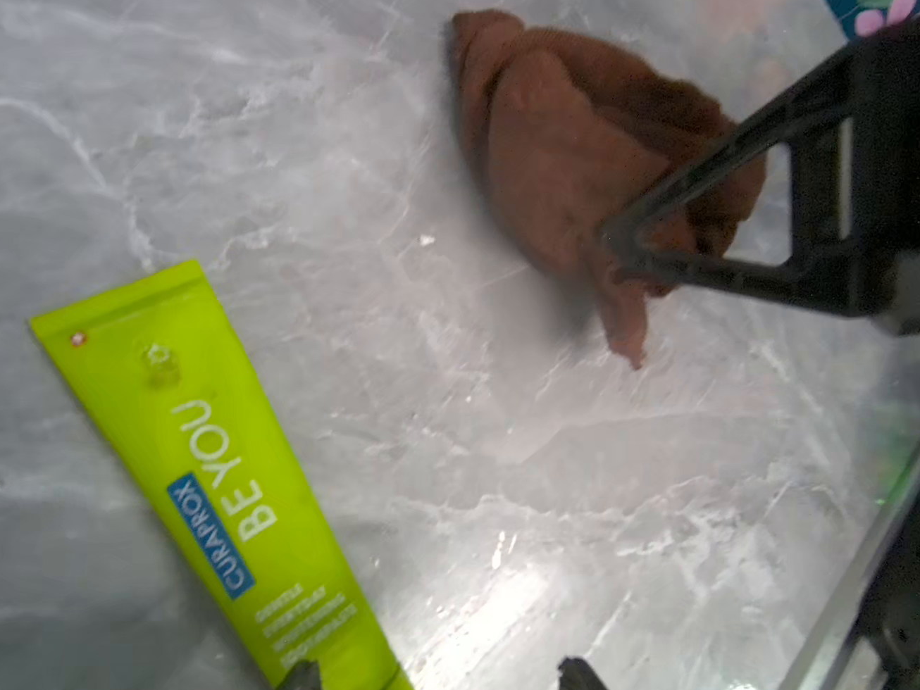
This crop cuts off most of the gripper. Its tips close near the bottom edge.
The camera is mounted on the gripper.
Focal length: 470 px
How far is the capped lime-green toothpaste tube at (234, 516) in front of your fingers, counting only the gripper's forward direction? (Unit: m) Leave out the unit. 0.035
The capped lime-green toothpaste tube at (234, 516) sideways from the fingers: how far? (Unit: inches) left by 2.2
